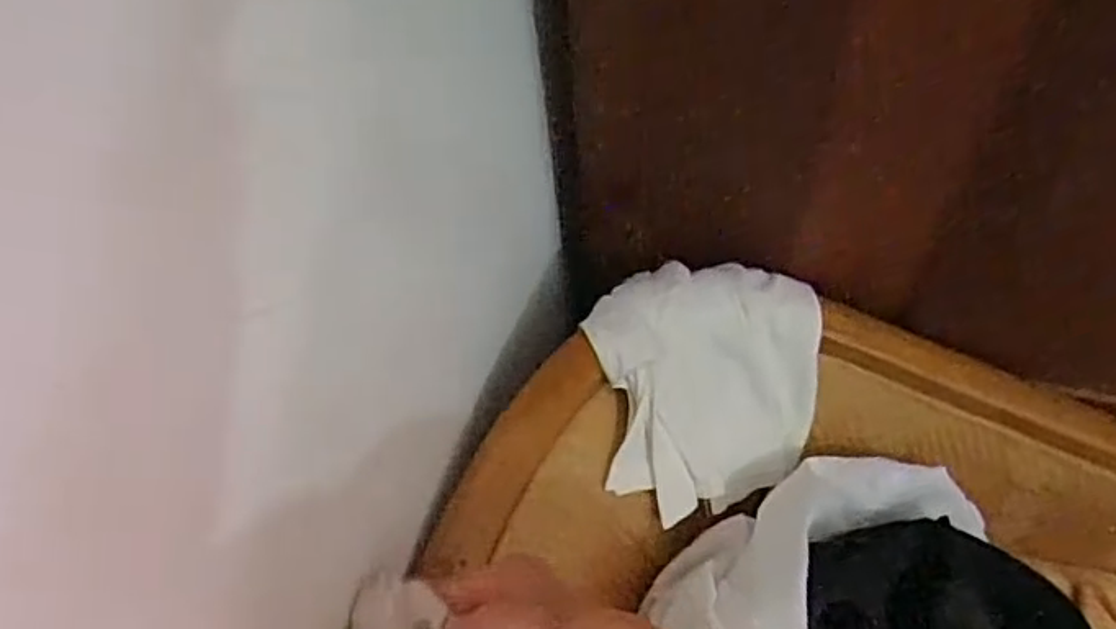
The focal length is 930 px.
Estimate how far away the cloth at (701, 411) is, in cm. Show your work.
Endpoints: (668, 261), (668, 528)
Actual span ~ 19.5 cm
Span in the image = 528 - 261 = 267 px
Distance from the camera = focal length * actual span / span in the image = 930 * 19.5 / 267 = 67.9 cm
